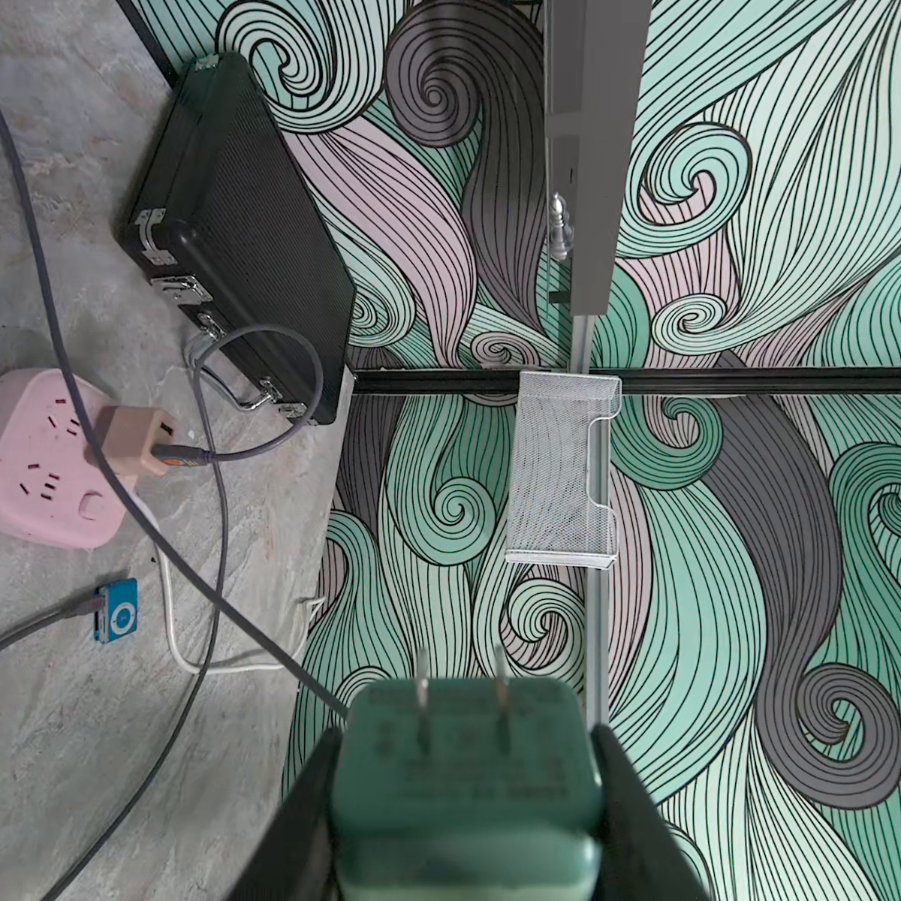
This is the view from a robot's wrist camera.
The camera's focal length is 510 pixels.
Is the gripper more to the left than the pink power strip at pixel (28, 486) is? no
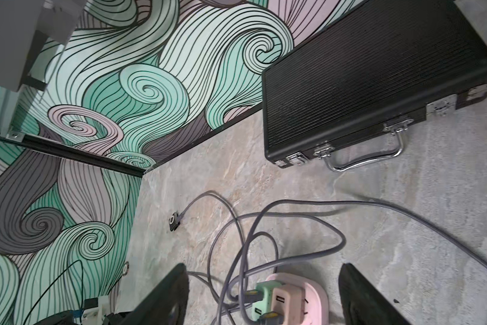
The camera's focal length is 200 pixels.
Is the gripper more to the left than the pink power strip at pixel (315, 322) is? yes
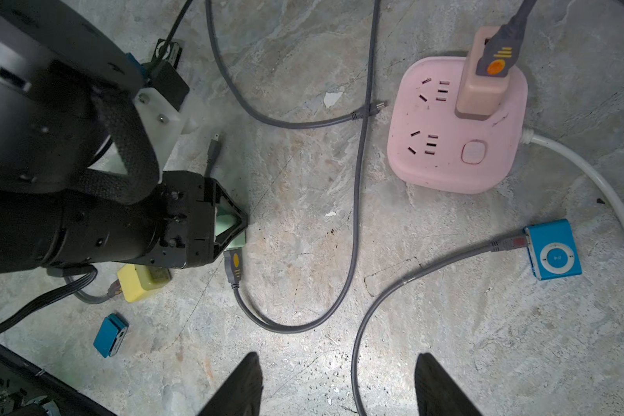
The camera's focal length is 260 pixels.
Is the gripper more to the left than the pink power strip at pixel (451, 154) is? yes
